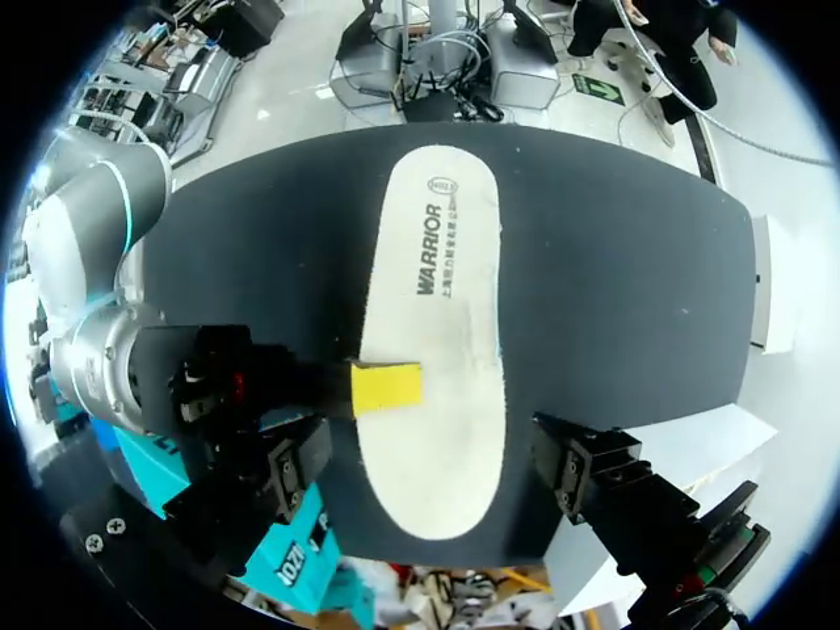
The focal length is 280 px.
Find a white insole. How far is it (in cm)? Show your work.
Location: (433, 456)
Opposite edges: (362, 342), (498, 342)
Span in pixels = 498 − 362 = 136 px
Physical span ≈ 7.2 cm
Depth = focal length × physical span / span in pixels = 280 × 7.2 / 136 = 14.8 cm
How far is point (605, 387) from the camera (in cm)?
28.1
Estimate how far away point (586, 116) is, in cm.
83.7
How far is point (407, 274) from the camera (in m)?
0.144
